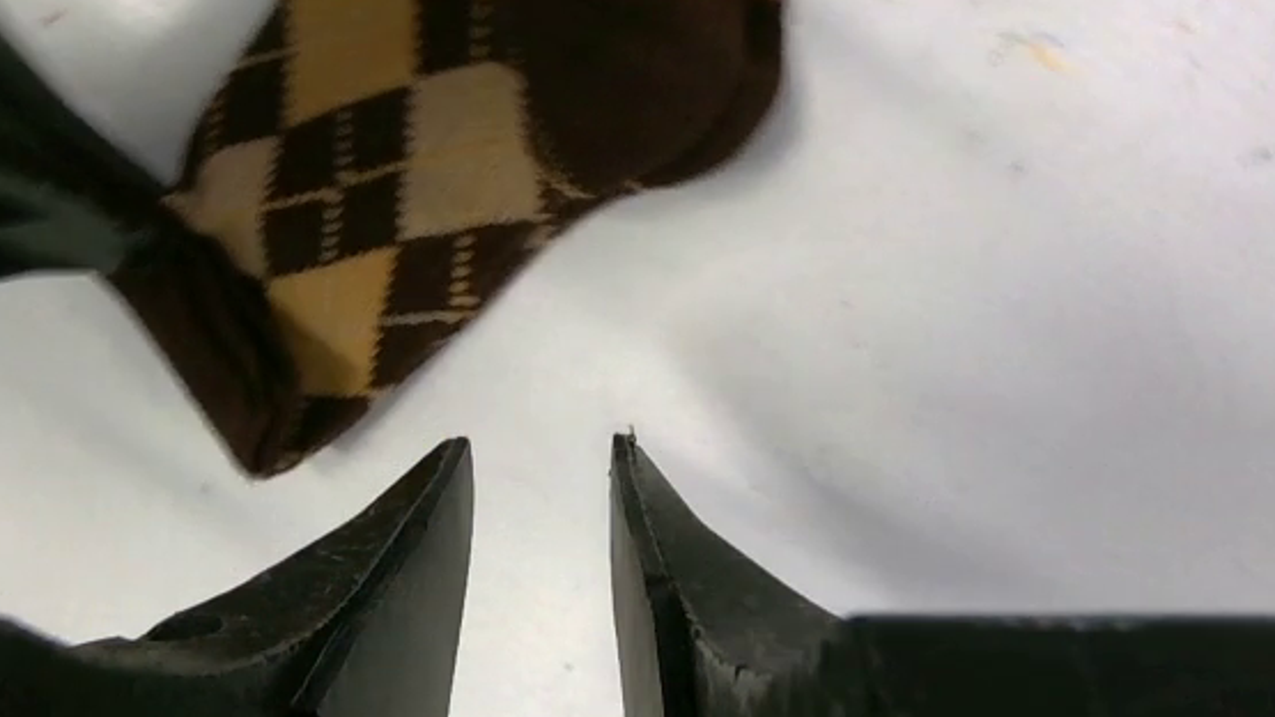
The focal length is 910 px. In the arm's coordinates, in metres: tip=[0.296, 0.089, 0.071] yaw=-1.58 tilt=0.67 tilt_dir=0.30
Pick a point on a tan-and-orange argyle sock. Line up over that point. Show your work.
Tan-and-orange argyle sock: at (522, 33)
Spot straight below the gripper: (615, 367)
Gap right in the image ≈ -0.017 m
Gap up in the image ≈ 0.072 m
Image right, in the arm's axes = (cos(yaw), sin(yaw)) = (cos(-1.58), sin(-1.58)) = (-0.009, -1.000)
Image up, in the arm's axes = (-sin(yaw), cos(yaw)) = (1.000, -0.009)
Move = gap right · image right + gap up · image up = -0.017 · (-0.009, -1.000) + 0.072 · (1.000, -0.009) = (0.072, 0.016) m
New position = tip + move = (0.296, 0.089) + (0.072, 0.016) = (0.368, 0.105) m
Distance to move = √(0.072² + 0.016²) = 0.074 m
Already lined up (within 0.02 m)? 0.074 ≥ 0.02, so no
